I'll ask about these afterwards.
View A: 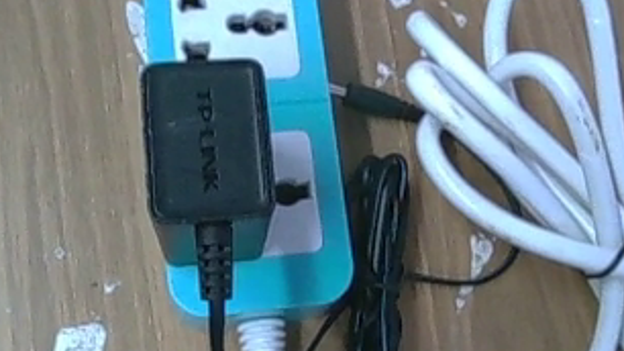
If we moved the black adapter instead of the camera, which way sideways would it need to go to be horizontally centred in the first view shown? right
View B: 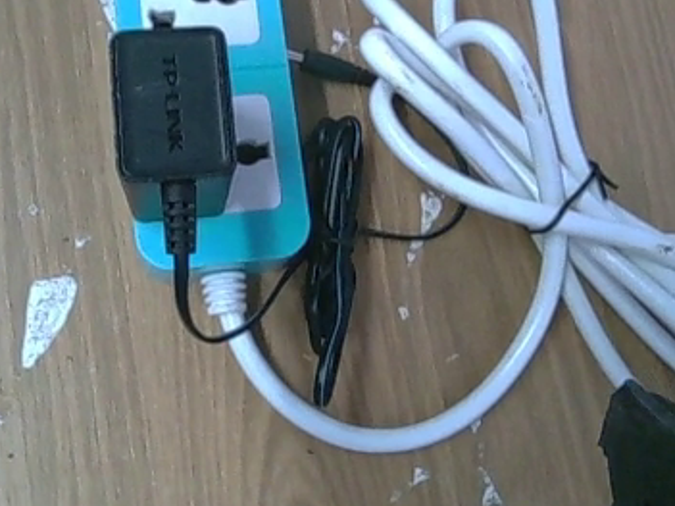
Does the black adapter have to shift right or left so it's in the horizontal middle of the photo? right
